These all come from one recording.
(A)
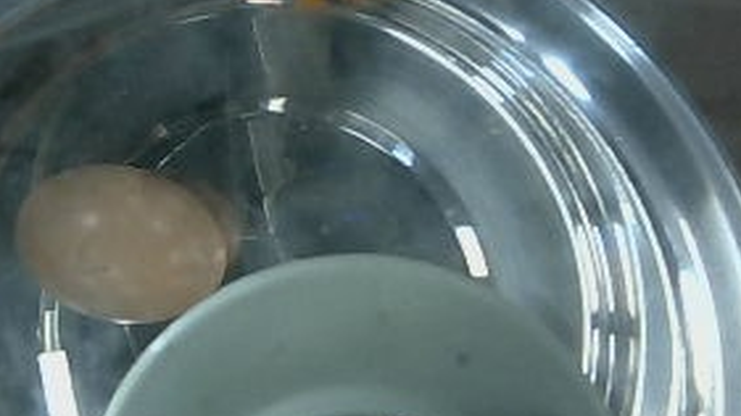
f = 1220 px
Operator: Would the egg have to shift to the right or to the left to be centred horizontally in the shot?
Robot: right
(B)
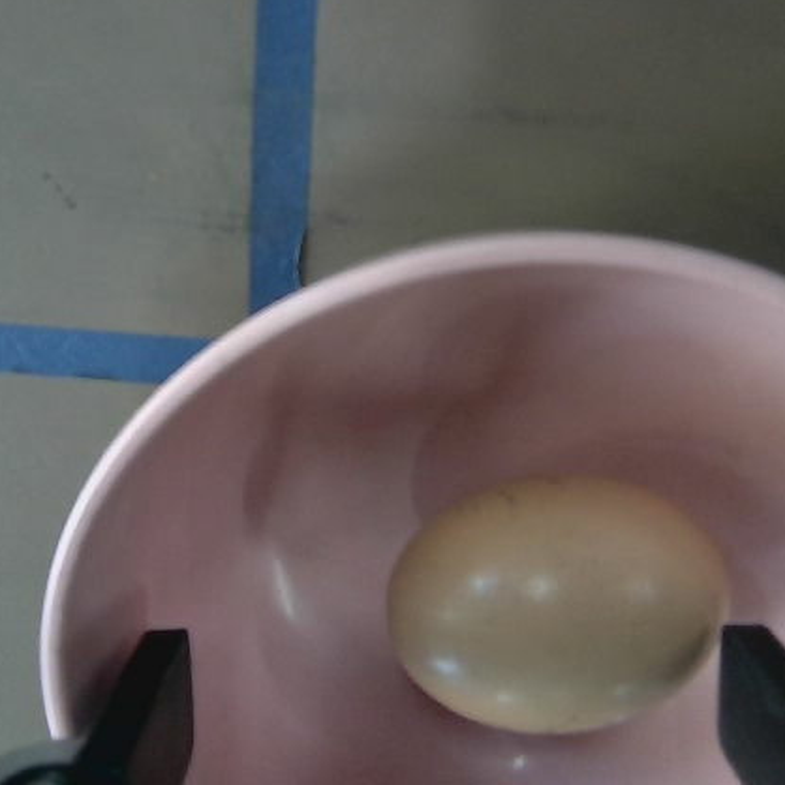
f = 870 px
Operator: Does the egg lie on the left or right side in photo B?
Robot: right
